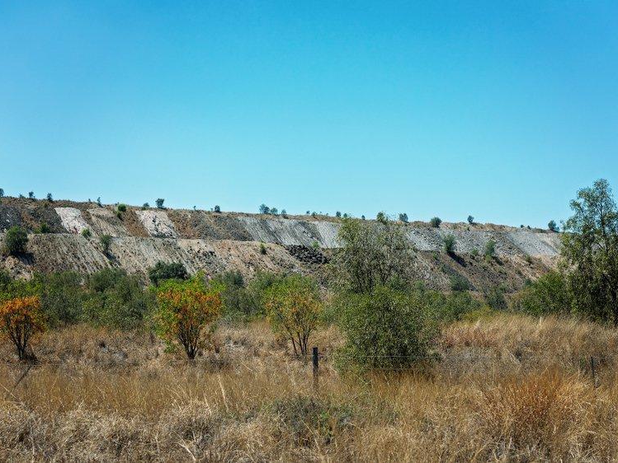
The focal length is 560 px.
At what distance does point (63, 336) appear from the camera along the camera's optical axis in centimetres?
2130

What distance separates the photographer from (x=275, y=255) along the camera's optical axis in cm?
6991

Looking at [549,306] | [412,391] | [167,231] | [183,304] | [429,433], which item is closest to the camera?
[429,433]

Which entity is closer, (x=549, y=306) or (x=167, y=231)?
(x=549, y=306)

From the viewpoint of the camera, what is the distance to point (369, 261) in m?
23.8

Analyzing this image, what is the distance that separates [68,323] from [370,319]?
1830 centimetres

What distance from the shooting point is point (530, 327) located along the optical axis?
17.5 meters

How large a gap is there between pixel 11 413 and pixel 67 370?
846cm

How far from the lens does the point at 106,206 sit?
7752 cm

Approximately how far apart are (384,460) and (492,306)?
46.9 meters

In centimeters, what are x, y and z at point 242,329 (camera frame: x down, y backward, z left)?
(398, -2273, 265)

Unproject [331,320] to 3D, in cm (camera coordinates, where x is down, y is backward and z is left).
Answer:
(362, -2284, -92)

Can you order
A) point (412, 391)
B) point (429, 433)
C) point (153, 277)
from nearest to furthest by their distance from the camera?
point (429, 433), point (412, 391), point (153, 277)

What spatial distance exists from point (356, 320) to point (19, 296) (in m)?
13.6

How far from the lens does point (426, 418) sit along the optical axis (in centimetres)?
683

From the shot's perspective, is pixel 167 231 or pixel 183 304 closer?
pixel 183 304

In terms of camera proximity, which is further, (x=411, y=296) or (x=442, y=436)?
(x=411, y=296)

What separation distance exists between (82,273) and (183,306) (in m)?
40.0

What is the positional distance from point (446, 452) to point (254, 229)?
73.9 metres

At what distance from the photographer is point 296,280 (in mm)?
20439

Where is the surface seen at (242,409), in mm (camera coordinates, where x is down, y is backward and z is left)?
(2314, -7297, 861)

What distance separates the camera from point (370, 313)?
1301 cm

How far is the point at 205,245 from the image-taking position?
225 ft
